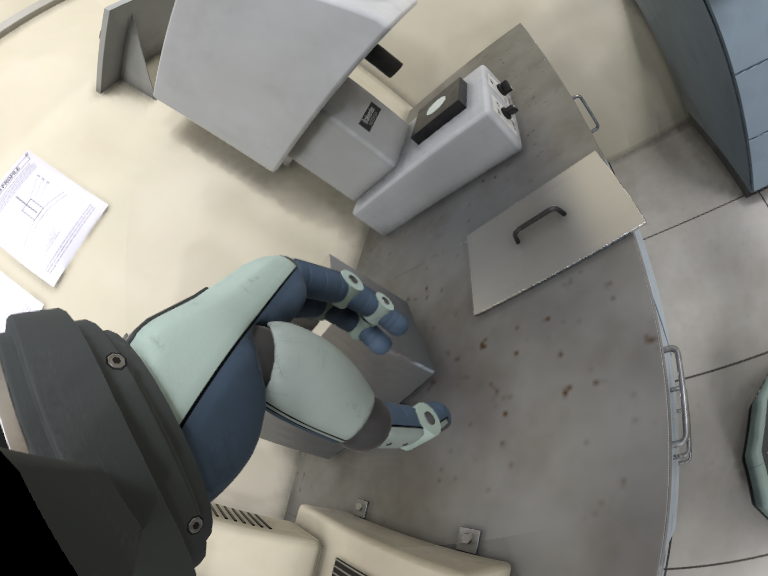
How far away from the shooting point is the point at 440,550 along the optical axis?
262 mm

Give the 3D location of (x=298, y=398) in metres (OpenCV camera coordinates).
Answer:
(-0.021, 0.027, 0.076)

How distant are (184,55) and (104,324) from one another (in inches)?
20.96

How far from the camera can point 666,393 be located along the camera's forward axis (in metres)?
0.202

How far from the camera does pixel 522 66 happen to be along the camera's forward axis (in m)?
0.711

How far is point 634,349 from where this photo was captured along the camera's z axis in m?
0.247

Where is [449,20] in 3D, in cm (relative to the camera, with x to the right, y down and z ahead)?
(26.6, -108.7, 101.6)

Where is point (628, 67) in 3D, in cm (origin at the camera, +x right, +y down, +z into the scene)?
(105.5, -95.1, 91.8)

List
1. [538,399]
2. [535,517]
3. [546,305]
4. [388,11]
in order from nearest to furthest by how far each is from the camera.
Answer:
[535,517] → [538,399] → [546,305] → [388,11]

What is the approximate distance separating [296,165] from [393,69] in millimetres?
418

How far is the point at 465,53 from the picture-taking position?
1.128 metres

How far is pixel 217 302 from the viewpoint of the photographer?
74 mm

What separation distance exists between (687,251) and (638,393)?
1128mm

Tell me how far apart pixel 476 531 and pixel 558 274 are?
1.017 ft

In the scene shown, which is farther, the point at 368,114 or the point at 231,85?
the point at 368,114

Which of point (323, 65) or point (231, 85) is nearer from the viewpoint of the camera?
point (323, 65)

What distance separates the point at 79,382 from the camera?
30mm

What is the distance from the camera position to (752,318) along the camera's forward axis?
564mm

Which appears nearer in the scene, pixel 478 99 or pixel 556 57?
pixel 478 99

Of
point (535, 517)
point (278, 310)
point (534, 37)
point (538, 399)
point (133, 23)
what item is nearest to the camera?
point (278, 310)

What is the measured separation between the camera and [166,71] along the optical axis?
0.466 metres

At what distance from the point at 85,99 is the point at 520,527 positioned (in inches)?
45.97

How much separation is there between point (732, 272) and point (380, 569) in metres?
1.311
